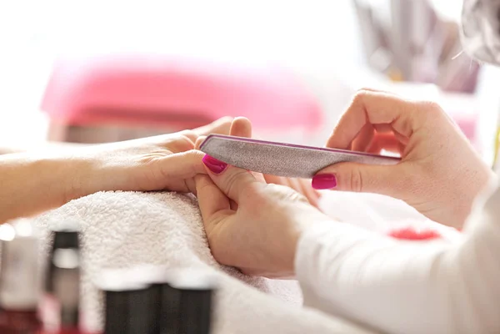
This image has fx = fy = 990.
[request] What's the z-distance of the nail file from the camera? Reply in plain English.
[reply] Somewhere near 25.4 inches.
